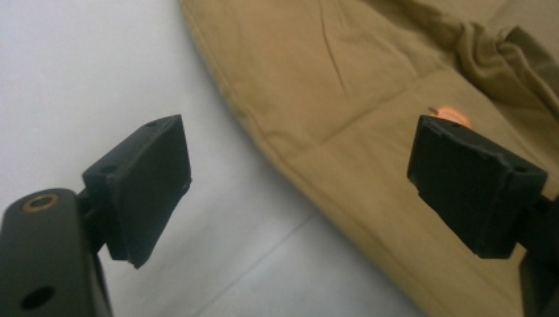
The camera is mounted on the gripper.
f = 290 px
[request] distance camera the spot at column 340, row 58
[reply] 189 millimetres
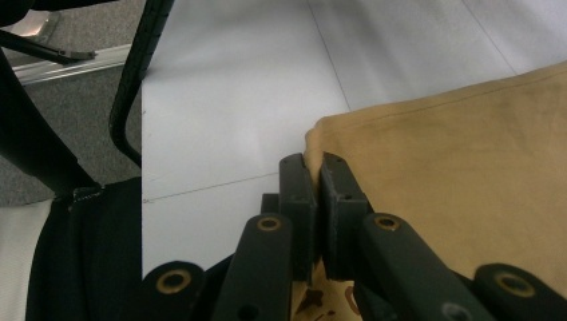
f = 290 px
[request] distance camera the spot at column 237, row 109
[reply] 153 millimetres
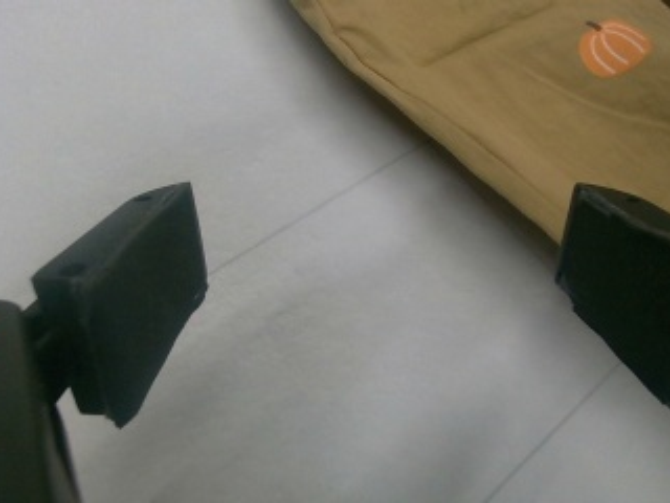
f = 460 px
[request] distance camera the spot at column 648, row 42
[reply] 173 millimetres
